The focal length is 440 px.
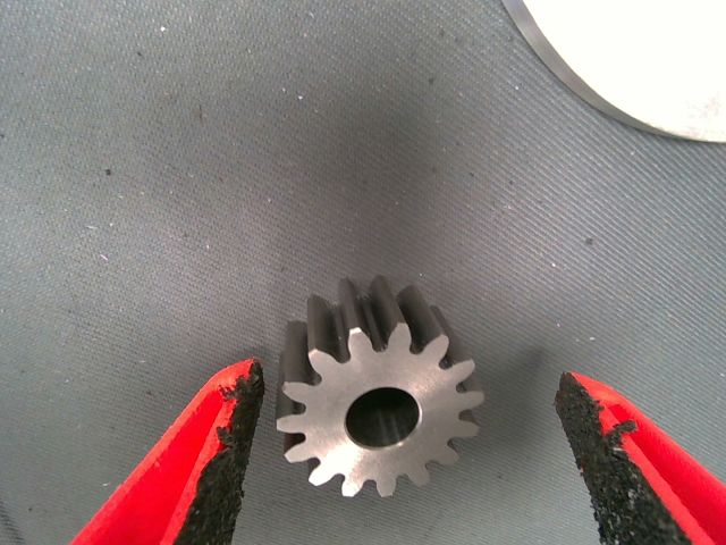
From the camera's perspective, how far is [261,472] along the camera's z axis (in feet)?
0.410

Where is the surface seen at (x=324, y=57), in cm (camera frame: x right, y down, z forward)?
(-0.9, -4.4, 8.8)

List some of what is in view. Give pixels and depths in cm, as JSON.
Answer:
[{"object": "gear", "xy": [379, 407], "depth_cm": 9.1}]

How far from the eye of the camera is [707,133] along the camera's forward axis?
0.100m

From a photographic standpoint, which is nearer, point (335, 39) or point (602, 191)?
point (335, 39)

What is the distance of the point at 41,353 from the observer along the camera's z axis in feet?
0.333

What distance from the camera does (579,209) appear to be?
0.109 m

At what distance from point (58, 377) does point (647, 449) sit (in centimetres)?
12.5

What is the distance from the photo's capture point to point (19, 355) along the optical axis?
0.331ft

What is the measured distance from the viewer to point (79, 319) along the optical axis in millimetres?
100

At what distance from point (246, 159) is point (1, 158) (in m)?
0.047

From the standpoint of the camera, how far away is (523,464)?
0.459 feet

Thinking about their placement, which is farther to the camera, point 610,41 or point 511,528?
point 511,528

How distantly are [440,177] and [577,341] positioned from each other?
6.4cm

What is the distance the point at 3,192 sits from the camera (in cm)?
8.8

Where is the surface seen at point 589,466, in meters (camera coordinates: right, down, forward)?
(0.042, 0.036, 0.084)

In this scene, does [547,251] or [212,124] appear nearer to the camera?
[212,124]
